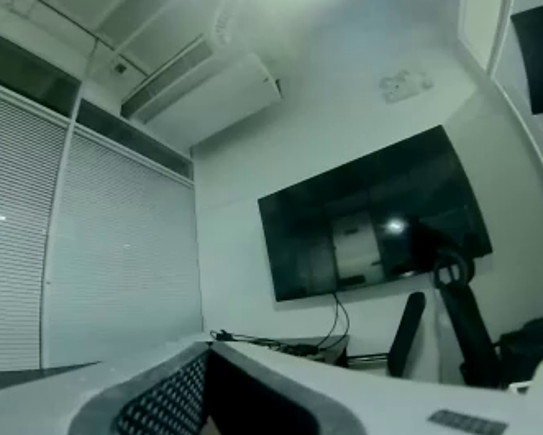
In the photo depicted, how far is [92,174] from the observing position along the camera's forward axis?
1330 mm

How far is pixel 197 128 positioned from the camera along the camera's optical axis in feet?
7.022

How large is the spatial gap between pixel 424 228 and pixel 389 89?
1.296 meters

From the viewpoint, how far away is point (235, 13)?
122.3 centimetres

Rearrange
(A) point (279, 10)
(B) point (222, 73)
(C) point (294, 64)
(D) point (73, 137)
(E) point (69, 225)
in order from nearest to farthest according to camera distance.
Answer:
(E) point (69, 225)
(D) point (73, 137)
(B) point (222, 73)
(A) point (279, 10)
(C) point (294, 64)

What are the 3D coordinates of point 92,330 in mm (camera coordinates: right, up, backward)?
(-968, -656, -1075)

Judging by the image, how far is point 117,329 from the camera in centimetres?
122.6

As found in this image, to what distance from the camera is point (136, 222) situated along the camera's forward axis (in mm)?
1601

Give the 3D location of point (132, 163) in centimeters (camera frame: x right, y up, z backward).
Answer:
(-106.7, 43.4, -169.3)

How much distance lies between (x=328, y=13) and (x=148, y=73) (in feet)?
6.195

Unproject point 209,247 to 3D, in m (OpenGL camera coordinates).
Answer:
(-0.546, -0.266, -2.141)

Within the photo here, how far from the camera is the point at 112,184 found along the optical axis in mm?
1470

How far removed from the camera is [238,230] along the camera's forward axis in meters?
2.081

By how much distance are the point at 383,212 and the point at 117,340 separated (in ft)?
5.684

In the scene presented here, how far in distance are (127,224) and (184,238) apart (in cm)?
60.2

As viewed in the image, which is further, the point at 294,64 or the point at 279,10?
the point at 294,64

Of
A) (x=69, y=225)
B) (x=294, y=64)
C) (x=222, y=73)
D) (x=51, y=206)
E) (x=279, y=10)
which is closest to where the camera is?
(x=51, y=206)

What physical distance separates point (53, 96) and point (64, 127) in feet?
0.861

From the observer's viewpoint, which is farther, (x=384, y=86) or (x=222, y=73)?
(x=384, y=86)

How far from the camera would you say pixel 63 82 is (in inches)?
48.10

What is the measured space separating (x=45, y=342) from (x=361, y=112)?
2635 mm

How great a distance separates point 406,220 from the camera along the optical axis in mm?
1355

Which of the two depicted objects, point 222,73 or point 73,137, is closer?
point 73,137
